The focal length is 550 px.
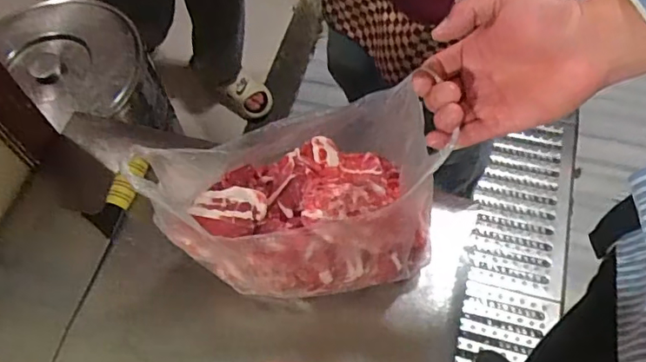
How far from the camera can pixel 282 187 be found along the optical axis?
589 millimetres

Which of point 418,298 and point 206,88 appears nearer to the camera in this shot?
point 418,298

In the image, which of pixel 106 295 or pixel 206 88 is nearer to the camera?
pixel 106 295

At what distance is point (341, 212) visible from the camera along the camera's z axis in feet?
1.807

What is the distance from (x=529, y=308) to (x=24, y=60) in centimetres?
126.0

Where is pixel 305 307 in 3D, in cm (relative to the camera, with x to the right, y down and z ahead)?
(-2.1, 15.2, 65.8)

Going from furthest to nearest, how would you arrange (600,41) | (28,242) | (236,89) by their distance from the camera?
(236,89), (28,242), (600,41)

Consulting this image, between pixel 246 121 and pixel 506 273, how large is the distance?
851 millimetres

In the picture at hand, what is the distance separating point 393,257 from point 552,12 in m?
0.278

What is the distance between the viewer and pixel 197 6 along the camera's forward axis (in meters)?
1.359

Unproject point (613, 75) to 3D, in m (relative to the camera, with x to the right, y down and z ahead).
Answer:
(0.210, -0.077, 0.401)

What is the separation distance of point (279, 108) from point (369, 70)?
0.449 meters

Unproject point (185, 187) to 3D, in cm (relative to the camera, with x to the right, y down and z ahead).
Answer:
(-14.4, 0.6, 57.2)

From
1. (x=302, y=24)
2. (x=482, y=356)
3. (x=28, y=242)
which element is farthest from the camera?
(x=302, y=24)

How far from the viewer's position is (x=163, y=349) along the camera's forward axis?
24.29 inches

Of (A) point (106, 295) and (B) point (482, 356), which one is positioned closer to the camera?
(A) point (106, 295)

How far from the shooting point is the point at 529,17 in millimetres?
401

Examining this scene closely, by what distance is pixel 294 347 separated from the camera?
62.1 centimetres

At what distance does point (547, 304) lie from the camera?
4.499 ft

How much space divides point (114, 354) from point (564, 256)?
118.6 centimetres

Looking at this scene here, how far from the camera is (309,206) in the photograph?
558mm

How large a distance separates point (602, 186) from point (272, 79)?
100.1 cm

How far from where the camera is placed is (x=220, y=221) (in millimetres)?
570
